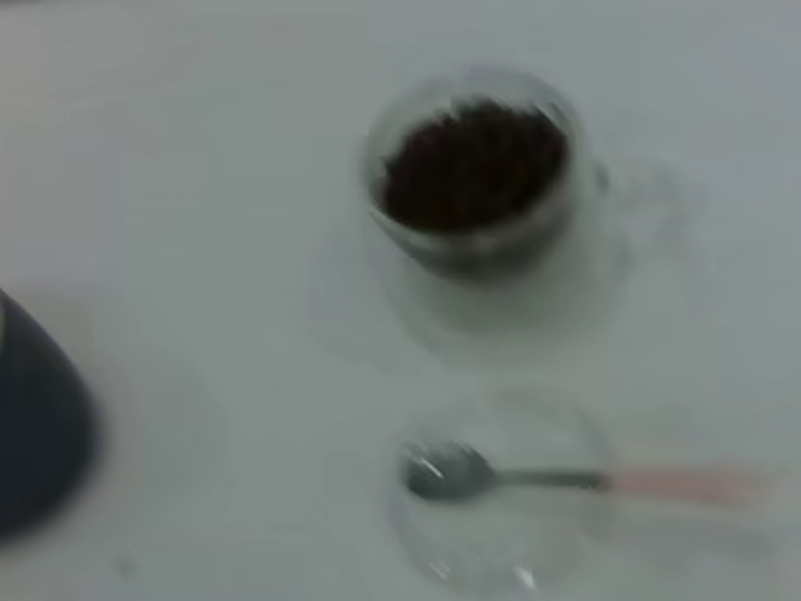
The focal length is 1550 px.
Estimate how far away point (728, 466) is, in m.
0.574
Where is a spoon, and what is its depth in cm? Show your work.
Pixel: (436, 471)
Endpoints: (400, 472), (761, 476)
Size in the image = sqrt((761 - 400)^2 + (476 - 472)^2) = 361 px
Actual size ≈ 13.6 cm
Distance = focal length * actual size / size in the image = 1550 * 13.6 / 361 = 58.4 cm
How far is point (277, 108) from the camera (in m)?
0.716
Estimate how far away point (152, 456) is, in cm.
63.1
